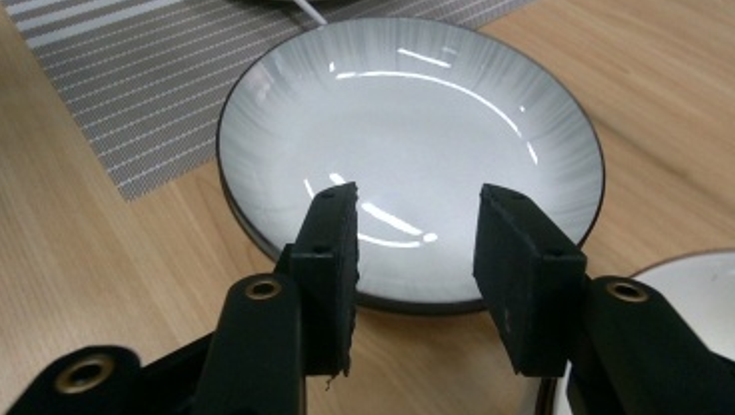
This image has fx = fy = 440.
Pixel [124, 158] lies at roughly 23.2 cm from the camera.
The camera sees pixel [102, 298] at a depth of 18.8 cm.
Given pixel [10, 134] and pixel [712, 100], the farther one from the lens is pixel [712, 100].
